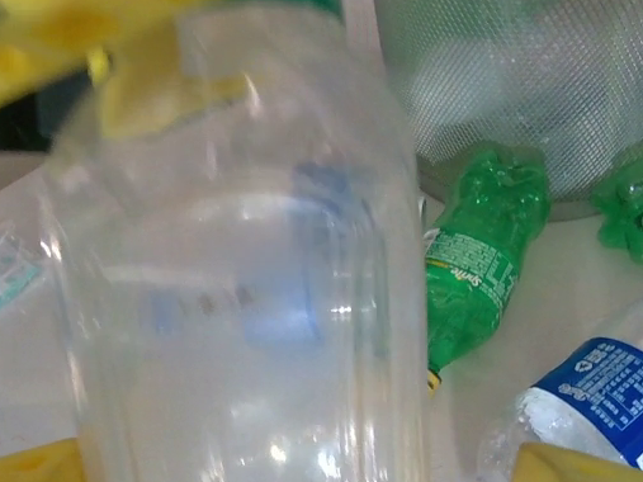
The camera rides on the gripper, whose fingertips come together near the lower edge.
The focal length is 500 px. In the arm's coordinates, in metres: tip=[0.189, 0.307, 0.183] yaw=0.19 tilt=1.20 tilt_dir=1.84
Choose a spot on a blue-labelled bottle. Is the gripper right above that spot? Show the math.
Blue-labelled bottle: pixel (604, 409)
Spot straight below the gripper: below the image
Gap right in the image: about 0.100 m
Gap up in the image: about 0.061 m
Image right, in the arm's axes = (cos(yaw), sin(yaw)) = (cos(0.19), sin(0.19)) = (0.982, 0.189)
Image up, in the arm's axes = (-sin(yaw), cos(yaw)) = (-0.189, 0.982)
Move = gap right * image right + gap up * image up = 0.100 * (0.982, 0.189) + 0.061 * (-0.189, 0.982) = (0.087, 0.079) m
Target = tip + move = (0.189, 0.307) + (0.087, 0.079) = (0.276, 0.386) m
Length of the move = sqrt(0.087^2 + 0.079^2) = 0.118 m
Lined up (within 0.02 m)? 0.118 >= 0.02, so no
